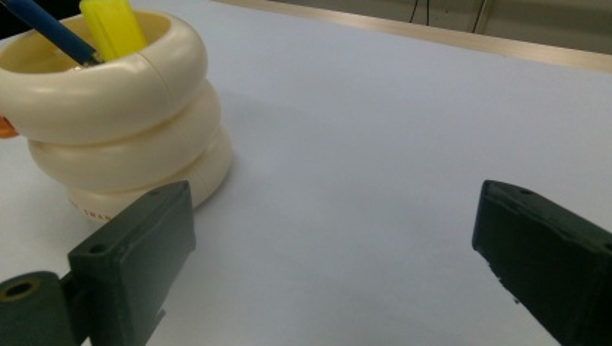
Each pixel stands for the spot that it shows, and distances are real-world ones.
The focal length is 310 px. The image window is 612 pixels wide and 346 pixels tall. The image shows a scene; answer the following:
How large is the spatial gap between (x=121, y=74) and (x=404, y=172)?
17.2 cm

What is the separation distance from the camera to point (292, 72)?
318mm

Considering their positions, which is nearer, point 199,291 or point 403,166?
point 199,291

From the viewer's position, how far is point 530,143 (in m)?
0.228

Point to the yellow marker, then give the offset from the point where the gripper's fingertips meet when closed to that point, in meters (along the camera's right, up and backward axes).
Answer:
(111, 26), offset (-0.111, 0.084, -0.052)

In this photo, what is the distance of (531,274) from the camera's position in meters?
0.073

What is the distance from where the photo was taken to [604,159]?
21.3 cm

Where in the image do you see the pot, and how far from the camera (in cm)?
(116, 114), 13.5 cm

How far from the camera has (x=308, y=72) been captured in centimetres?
31.6

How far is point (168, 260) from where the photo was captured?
0.248ft

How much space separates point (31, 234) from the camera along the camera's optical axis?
0.626 feet

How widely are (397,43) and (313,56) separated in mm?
98

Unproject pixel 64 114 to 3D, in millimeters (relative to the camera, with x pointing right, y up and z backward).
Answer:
(-100, 24, -129)

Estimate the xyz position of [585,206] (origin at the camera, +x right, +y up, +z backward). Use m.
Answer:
(0.167, -0.021, -0.186)

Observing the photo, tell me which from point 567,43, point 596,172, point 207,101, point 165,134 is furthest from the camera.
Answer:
point 567,43

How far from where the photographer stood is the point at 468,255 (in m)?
0.167

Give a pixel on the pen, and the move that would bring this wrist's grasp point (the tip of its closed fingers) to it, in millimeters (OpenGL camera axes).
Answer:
(51, 28), offset (-137, 80, -45)

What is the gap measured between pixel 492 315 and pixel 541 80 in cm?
24.7

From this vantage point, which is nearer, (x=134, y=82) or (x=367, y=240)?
(x=134, y=82)

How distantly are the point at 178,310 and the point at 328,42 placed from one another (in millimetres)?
319
